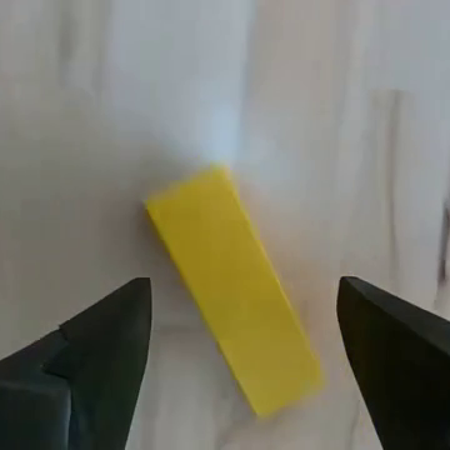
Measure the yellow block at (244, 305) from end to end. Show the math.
True size ≈ 7.3 cm
Endpoints: (182, 182), (292, 401)
Size in the image = √((292 - 182)² + (401 - 182)²) = 245 px
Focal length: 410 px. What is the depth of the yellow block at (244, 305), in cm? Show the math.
Depth = focal length × true size / size in the image = 410 × 7.3 / 245 = 12.2 cm
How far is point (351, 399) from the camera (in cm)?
14.3
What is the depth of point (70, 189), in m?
0.125
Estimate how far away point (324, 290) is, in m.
0.139
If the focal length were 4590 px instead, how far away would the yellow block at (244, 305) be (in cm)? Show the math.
Depth = focal length × true size / size in the image = 4590 × 7.3 / 245 = 136.8 cm
